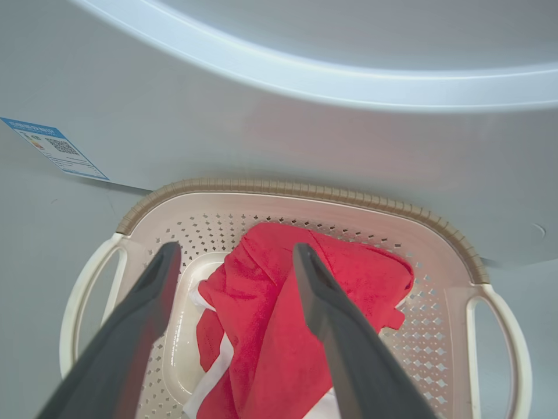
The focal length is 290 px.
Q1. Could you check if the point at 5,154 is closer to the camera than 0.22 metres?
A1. no

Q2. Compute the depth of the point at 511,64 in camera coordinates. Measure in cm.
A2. about 15.3 centimetres

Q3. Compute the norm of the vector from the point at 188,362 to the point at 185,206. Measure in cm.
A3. about 15.7 centimetres

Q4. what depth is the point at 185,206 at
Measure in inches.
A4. about 9.1 inches

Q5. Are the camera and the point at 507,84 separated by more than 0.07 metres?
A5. yes

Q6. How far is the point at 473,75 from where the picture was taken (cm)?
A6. about 16.1 centimetres

